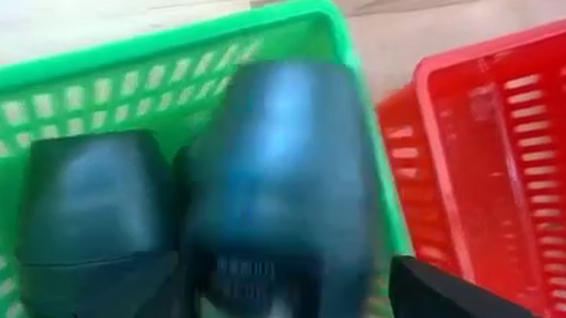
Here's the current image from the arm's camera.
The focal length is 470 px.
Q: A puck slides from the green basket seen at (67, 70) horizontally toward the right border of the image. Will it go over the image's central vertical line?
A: yes
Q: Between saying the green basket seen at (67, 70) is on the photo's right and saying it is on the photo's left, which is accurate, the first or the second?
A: the second
